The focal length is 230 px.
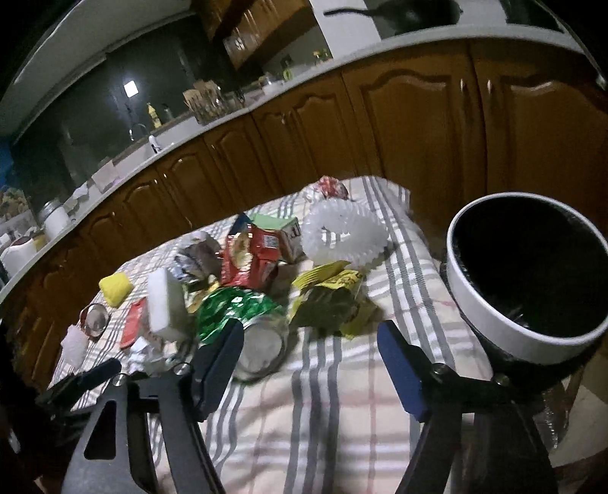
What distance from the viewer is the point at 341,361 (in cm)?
15.1

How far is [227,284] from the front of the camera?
0.713 feet

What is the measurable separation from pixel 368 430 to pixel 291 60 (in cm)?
216.2

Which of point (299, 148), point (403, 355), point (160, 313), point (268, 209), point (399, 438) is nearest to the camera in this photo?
point (403, 355)

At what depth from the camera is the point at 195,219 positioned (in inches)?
55.22

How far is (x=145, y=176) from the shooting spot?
112.3 cm

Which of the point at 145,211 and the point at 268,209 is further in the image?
the point at 145,211

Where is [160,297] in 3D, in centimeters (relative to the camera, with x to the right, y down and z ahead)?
(-16.1, 4.0, 21.7)

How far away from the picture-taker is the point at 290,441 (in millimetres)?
123

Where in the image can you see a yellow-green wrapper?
(331, 296)

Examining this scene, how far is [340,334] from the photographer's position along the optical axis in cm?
17.5

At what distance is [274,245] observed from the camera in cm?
23.6

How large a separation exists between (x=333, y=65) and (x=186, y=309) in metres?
0.833

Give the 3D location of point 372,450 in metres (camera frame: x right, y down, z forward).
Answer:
(0.039, 0.116, 0.104)

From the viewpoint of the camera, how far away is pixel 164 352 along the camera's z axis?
0.748 feet

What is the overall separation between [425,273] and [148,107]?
7.423ft

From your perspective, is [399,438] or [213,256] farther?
[213,256]

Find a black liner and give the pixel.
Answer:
(528, 274)
